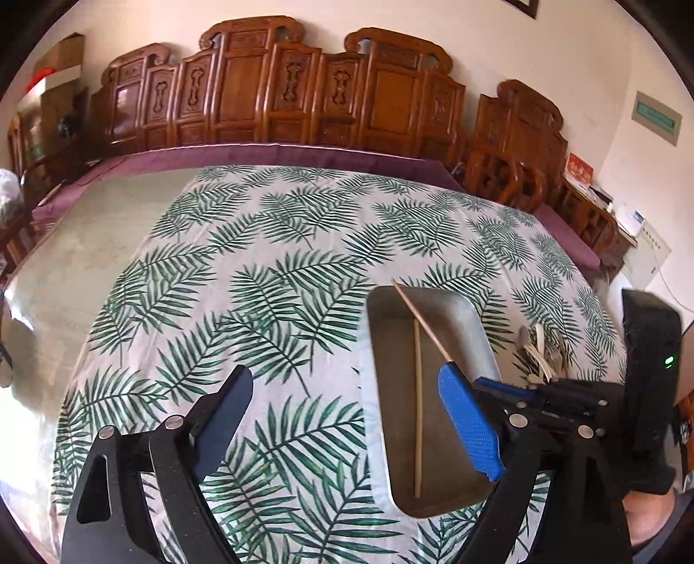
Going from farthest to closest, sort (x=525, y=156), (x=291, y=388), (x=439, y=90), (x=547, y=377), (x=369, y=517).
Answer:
(x=525, y=156) > (x=439, y=90) > (x=547, y=377) > (x=291, y=388) > (x=369, y=517)

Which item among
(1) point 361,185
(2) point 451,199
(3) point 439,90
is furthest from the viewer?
(3) point 439,90

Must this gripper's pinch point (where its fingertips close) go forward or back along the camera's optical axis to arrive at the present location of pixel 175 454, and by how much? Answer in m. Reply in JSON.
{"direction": "back", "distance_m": 0.074}

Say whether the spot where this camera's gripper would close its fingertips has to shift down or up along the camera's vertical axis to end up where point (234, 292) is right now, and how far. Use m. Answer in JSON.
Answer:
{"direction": "up", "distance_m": 0.038}

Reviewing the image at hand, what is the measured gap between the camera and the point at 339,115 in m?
1.006

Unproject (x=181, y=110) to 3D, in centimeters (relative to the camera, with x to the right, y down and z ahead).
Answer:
(-80.6, -90.3, 88.2)

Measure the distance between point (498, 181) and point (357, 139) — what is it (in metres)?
0.650

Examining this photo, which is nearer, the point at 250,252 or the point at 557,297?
the point at 250,252

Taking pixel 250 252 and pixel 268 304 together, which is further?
pixel 250 252

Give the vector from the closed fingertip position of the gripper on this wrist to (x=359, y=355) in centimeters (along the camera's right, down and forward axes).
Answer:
(1.3, 2.4, 12.5)

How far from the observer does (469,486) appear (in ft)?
0.593

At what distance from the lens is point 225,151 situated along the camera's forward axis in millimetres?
913

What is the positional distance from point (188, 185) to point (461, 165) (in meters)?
1.083

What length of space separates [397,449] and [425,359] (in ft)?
0.334

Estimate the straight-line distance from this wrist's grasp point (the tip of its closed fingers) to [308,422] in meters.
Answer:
0.115

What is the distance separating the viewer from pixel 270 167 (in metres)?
0.553

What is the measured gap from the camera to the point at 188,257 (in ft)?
1.053

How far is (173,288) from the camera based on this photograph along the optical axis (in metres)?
0.280

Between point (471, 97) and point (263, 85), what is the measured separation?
1.020m

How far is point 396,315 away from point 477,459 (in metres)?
0.221

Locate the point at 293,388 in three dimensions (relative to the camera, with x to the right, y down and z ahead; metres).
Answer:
(-0.049, 0.085, 0.231)

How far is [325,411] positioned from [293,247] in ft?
0.758

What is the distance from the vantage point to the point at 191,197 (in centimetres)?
42.9

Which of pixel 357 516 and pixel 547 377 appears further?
pixel 547 377

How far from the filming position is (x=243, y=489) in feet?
0.524

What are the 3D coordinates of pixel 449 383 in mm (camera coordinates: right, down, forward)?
(46, 40, 109)

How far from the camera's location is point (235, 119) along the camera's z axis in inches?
37.93
